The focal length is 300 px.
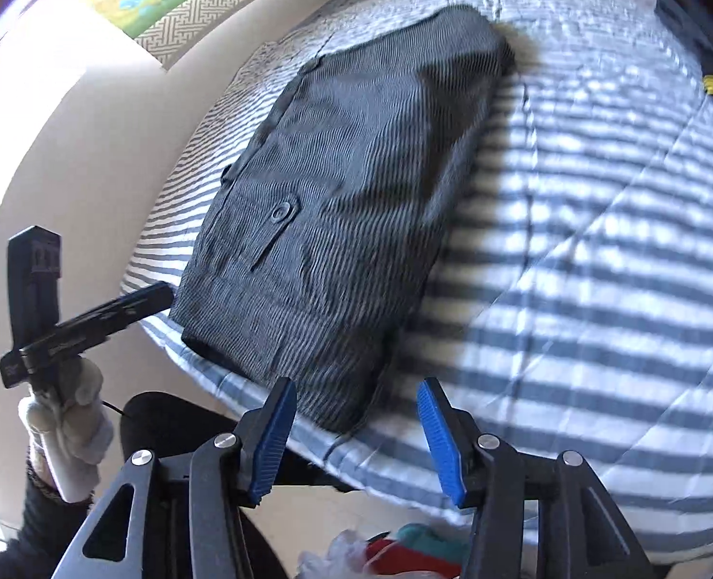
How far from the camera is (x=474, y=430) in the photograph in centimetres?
7.8

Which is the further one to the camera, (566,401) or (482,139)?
(482,139)

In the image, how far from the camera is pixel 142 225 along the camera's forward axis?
58.3 cm

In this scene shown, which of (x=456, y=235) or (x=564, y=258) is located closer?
(x=564, y=258)

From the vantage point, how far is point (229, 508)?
46mm

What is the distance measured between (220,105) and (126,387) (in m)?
0.76

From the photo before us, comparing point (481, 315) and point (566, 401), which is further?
point (481, 315)

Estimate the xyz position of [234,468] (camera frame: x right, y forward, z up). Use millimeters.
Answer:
(-33, 64, -48)

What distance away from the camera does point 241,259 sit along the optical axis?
7.51 inches

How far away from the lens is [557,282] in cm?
11.5

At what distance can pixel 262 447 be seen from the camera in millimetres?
71

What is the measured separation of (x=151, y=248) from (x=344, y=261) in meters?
0.48

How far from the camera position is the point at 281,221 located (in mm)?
182

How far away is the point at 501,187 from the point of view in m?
0.15

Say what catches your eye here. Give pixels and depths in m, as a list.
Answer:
- folded pants (345, 200): 0.154 m

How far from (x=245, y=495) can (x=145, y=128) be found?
0.84m

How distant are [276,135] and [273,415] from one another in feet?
0.85

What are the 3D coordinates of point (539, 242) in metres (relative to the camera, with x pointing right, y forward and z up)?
(0.092, 0.126, 0.025)
